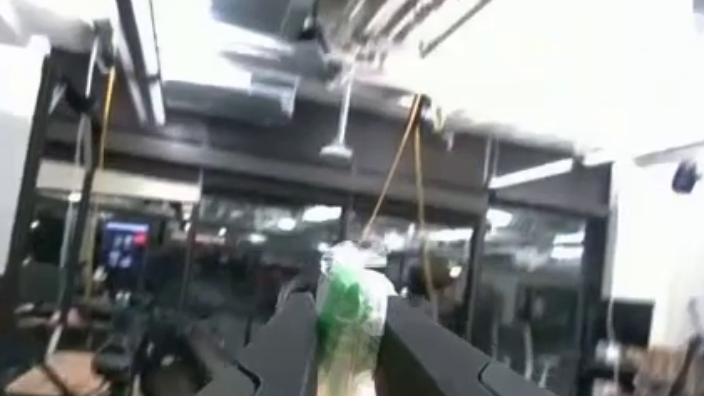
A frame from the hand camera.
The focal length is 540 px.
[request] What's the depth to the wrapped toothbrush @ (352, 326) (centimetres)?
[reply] 9.8 centimetres
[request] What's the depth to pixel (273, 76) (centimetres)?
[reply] 430.7 centimetres
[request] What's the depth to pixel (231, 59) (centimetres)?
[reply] 404.5 centimetres
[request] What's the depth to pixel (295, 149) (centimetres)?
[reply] 501.4 centimetres
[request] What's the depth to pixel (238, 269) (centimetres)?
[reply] 471.1 centimetres
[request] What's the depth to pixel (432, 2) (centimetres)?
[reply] 338.6 centimetres
